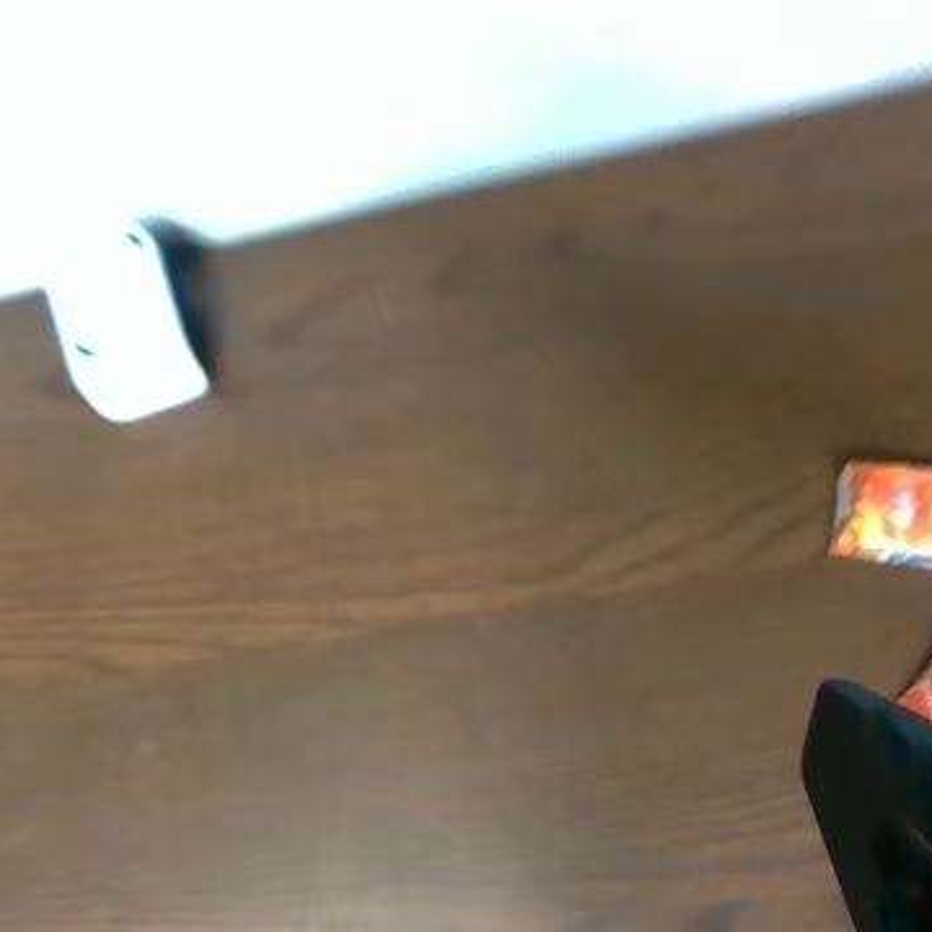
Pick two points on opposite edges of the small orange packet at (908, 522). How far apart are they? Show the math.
True size ~ 6.0 cm
Edge pixels: (903, 565), (917, 465)
Apparent size = sqrt((917 - 903)**2 + (565 - 465)**2) = 101 px
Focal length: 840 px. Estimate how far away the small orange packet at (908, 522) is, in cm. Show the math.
Distance = focal length * true size / apparent size = 840 * 6.0 / 101 = 49.9 cm
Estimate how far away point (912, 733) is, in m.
0.078
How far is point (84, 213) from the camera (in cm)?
64.8
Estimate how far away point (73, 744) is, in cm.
58.1
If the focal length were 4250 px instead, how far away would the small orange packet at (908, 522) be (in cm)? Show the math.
Distance = focal length * true size / apparent size = 4250 * 6.0 / 101 = 252.5 cm
